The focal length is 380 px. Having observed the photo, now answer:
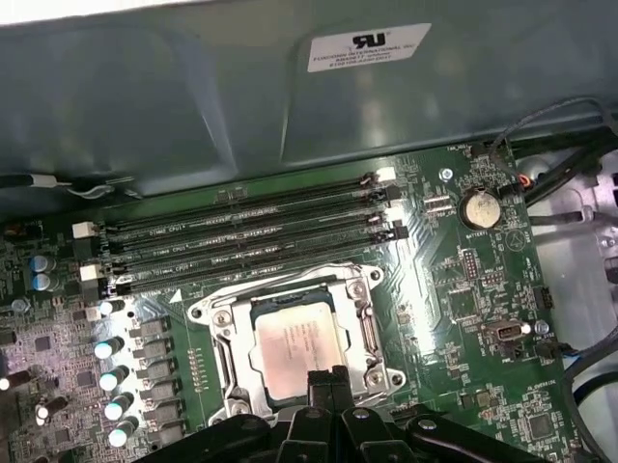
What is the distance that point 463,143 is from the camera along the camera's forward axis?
8.58 inches

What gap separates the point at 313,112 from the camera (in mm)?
135

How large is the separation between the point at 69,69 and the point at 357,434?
112 millimetres

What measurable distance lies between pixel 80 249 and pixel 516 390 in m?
0.235

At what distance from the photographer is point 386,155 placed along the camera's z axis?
213 mm

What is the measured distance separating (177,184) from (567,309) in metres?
0.238

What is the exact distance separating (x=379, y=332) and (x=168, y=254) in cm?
11.6

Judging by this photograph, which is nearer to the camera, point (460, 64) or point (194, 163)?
point (460, 64)

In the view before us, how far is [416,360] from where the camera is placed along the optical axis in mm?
204

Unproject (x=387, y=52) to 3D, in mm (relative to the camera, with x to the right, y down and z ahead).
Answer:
(22, -49, 103)

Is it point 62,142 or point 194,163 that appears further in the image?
point 194,163

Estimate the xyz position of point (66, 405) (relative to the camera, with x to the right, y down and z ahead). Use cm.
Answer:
(-11.7, 8.2, 18.3)

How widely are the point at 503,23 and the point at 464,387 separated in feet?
0.581

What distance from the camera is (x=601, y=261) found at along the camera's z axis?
236mm

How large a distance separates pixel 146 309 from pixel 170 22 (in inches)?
5.89

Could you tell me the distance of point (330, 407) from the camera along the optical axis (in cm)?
12.2

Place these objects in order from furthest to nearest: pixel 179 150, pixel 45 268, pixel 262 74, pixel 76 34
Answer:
pixel 45 268
pixel 179 150
pixel 262 74
pixel 76 34

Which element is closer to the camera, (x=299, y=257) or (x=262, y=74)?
(x=262, y=74)

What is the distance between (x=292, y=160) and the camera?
0.192 meters

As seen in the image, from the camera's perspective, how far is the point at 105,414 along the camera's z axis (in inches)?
7.28

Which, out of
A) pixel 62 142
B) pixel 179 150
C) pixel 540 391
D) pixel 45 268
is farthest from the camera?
pixel 540 391

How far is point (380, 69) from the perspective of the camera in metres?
0.112

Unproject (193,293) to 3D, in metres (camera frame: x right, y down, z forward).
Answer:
(-0.058, 0.030, 0.195)
